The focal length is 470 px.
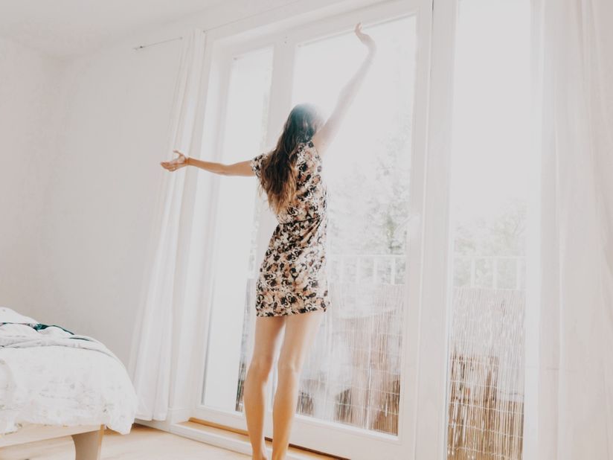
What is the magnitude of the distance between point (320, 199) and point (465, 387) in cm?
106

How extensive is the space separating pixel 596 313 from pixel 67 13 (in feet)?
12.8

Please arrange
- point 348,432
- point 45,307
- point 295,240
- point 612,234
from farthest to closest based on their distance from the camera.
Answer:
1. point 45,307
2. point 348,432
3. point 295,240
4. point 612,234

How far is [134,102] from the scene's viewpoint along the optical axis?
11.9 feet

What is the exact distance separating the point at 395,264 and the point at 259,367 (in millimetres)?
871

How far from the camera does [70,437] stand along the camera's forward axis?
2545 millimetres

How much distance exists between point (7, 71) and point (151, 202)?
6.49ft

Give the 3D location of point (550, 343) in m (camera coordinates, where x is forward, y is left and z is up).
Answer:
(1.66, -0.89, -0.41)

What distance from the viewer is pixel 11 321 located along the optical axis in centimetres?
215

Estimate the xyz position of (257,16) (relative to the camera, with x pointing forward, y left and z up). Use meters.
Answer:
(2.97, 0.31, 1.34)

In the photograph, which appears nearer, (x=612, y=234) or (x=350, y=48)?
(x=612, y=234)

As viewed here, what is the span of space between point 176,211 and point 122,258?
2.30 feet

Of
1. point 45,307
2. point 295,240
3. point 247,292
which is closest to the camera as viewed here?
point 295,240

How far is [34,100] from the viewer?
4.23 m

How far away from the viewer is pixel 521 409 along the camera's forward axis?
1.94 metres

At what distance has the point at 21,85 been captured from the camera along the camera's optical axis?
4.15 metres

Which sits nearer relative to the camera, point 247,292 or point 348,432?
point 348,432

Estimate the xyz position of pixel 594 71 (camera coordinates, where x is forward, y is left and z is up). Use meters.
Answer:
(1.68, -1.07, 0.59)

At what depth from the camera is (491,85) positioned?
2191 mm

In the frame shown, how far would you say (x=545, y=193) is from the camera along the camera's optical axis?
177 centimetres

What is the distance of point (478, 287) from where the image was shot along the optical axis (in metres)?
2.09

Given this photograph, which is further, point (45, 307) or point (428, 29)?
point (45, 307)

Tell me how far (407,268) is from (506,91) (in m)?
0.95
